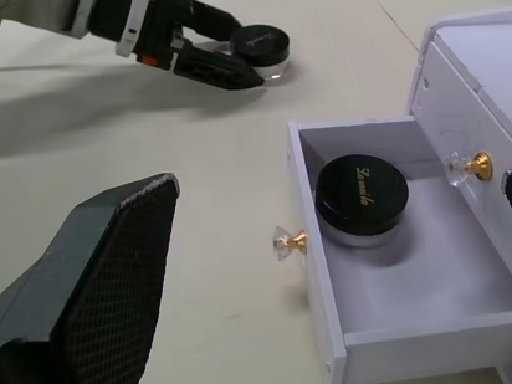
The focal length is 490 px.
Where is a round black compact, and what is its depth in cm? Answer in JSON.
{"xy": [362, 190], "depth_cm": 27.8}
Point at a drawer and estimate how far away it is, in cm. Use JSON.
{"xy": [428, 303], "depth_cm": 26.8}
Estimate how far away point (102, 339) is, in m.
0.063
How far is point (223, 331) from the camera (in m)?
0.258
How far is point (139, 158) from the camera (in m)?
0.345
